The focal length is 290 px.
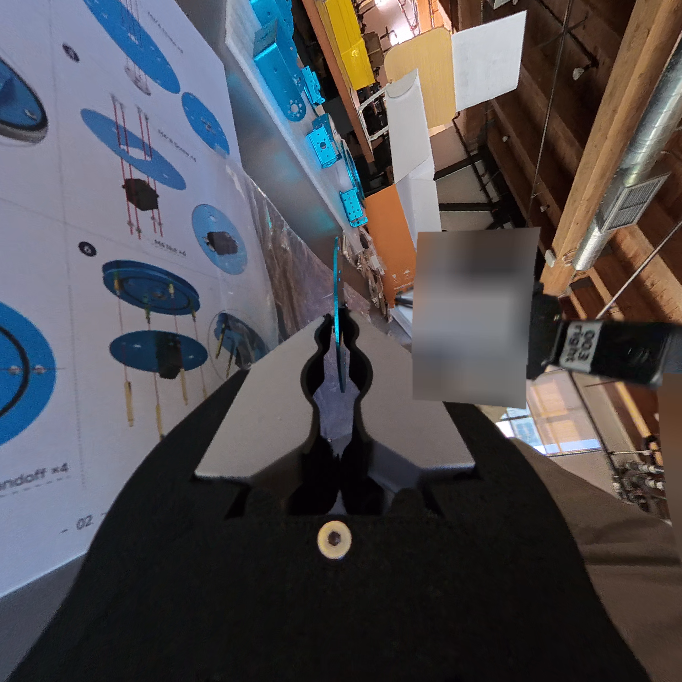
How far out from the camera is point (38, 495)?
0.229 feet

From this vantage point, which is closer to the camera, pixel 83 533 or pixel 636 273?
pixel 83 533

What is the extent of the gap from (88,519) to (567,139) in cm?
594.7

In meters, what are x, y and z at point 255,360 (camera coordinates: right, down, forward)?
(-0.048, 0.011, 0.160)

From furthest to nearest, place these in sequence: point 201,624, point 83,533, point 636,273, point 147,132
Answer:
point 636,273
point 147,132
point 83,533
point 201,624

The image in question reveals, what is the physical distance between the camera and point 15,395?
71 millimetres

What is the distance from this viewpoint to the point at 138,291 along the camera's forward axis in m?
0.107

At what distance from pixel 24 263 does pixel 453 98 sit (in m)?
1.541

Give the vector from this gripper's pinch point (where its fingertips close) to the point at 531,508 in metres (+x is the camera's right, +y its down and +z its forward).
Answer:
(0.039, 0.048, -0.094)

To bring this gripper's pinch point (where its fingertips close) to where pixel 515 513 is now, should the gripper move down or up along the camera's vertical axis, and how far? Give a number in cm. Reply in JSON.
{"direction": "down", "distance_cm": 4.9}

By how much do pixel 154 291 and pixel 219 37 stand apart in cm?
25.0

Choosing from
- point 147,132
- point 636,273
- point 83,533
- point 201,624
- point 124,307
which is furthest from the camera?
point 636,273

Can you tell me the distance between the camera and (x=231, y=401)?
0.271 ft

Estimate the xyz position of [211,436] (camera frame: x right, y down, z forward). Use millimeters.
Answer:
(-33, 24, 72)

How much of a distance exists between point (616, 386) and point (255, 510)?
6506 millimetres

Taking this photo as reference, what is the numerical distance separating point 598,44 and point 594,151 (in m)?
1.182

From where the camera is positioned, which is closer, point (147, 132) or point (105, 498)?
point (105, 498)

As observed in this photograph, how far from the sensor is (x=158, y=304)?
0.373ft

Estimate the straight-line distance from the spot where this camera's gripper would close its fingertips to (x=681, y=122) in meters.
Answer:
4.189

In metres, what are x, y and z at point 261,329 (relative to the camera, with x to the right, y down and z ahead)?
(-0.048, -0.007, 0.173)

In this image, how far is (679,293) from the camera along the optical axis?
2979 mm

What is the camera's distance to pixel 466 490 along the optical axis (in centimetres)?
6.1

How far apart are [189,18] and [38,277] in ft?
0.753

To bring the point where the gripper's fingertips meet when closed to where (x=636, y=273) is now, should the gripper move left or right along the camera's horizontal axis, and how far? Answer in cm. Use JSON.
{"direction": "right", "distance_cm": 313.6}

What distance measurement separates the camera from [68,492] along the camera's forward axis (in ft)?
0.246

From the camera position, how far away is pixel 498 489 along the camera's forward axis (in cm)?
6.1

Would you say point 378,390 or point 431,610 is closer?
point 431,610
